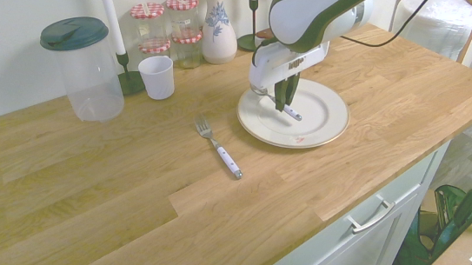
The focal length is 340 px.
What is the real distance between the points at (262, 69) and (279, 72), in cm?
5.1
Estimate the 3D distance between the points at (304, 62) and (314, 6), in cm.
26.4
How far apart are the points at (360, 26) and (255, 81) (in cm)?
21.3
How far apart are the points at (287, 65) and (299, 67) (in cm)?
4.2
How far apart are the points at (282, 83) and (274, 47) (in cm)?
10.0
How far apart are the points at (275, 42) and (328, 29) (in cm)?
16.4
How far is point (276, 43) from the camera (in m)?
0.647
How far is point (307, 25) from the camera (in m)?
0.474
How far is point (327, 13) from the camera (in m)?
0.449
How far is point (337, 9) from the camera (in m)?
0.438
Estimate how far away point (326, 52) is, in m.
0.746
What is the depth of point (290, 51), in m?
0.661
